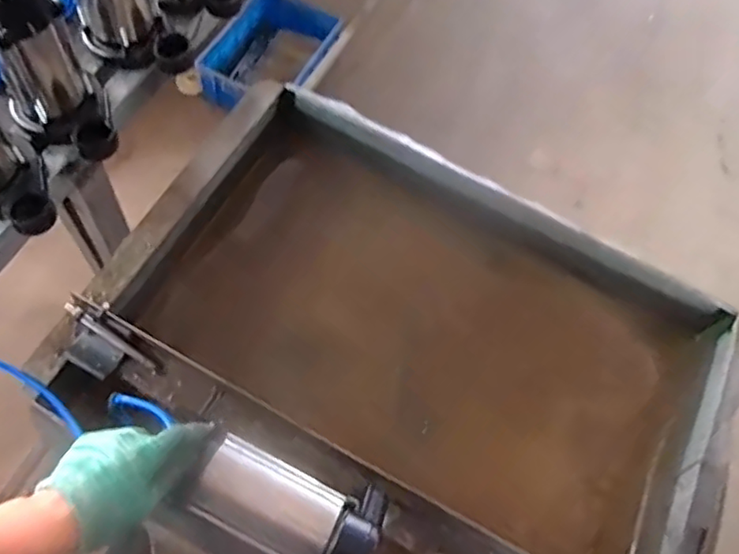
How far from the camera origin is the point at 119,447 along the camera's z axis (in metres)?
0.533

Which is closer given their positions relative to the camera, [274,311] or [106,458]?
[106,458]

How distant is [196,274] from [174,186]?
25.9 cm

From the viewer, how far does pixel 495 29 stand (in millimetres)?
2363

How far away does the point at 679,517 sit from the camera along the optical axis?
752mm

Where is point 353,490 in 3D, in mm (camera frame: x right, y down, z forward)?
(-21, 226, 664)

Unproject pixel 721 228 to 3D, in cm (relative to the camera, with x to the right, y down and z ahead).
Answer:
(110.3, -15.6, 211.2)

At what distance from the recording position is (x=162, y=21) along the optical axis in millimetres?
893

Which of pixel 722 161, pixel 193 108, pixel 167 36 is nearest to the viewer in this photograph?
pixel 167 36

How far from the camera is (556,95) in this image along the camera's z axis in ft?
7.821

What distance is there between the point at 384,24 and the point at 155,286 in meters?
1.647

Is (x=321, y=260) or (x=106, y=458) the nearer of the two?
(x=106, y=458)

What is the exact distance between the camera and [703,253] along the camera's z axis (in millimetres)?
1997

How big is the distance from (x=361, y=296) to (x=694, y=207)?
1.577 meters

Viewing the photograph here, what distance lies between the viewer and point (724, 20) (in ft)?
7.797

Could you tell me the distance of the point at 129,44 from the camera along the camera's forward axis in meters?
0.860

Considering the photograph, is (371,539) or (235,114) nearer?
(371,539)

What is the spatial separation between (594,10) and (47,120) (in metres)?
2.186

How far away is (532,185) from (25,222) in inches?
56.09

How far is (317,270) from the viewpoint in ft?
3.369

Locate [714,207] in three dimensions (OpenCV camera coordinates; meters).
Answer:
(1.106, -0.227, 2.160)

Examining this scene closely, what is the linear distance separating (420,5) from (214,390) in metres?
1.916

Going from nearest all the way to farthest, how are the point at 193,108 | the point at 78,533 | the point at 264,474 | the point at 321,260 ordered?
1. the point at 78,533
2. the point at 264,474
3. the point at 321,260
4. the point at 193,108
